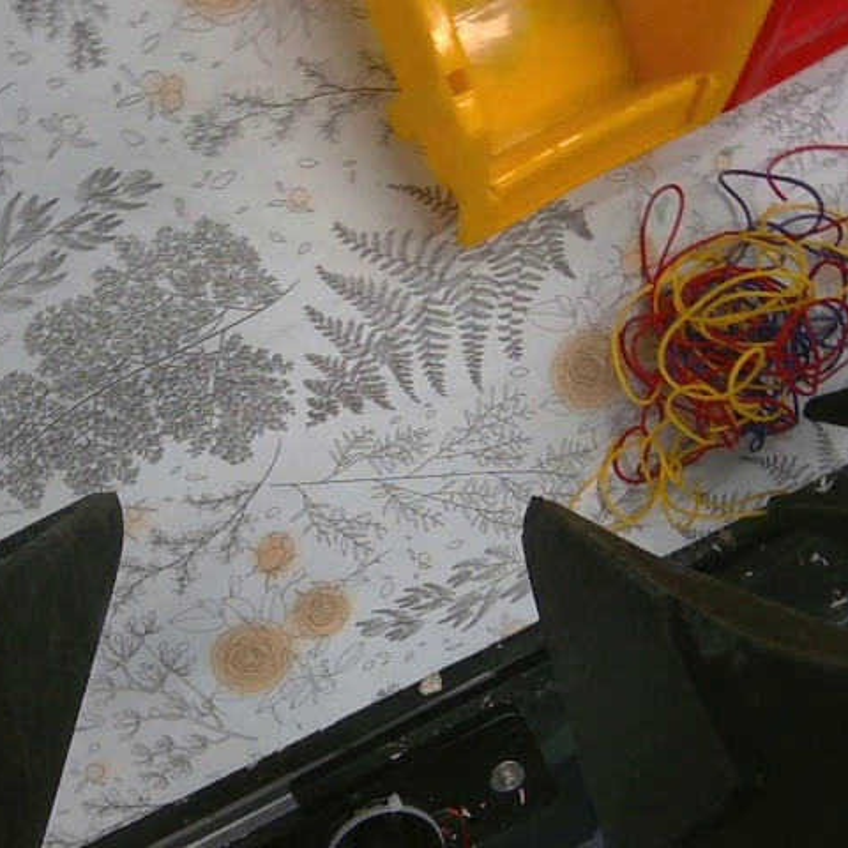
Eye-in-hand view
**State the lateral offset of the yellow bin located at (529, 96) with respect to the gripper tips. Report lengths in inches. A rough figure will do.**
right: 3

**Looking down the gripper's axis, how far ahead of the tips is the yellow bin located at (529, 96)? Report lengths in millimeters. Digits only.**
217

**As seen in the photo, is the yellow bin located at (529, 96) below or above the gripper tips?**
above

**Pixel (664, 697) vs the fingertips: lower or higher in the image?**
lower

